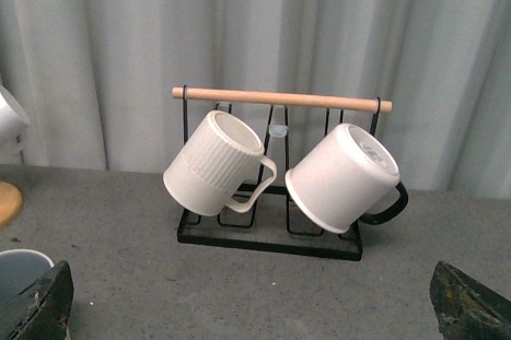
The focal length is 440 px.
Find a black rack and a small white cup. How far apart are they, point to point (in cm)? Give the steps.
Black rack: at (276, 226), depth ≈ 56.9 cm
Small white cup: at (224, 150), depth ≈ 45.4 cm
Gap across the image ≈ 11.8 cm
Depth gap = 56.9 − 45.4 = 11.5 cm
Distance = √(gap across the image² + depth gap²) = √(11.8² + 11.5²) = 16.5 cm
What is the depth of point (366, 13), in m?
0.55
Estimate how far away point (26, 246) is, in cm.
54.0
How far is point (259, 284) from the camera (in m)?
0.48
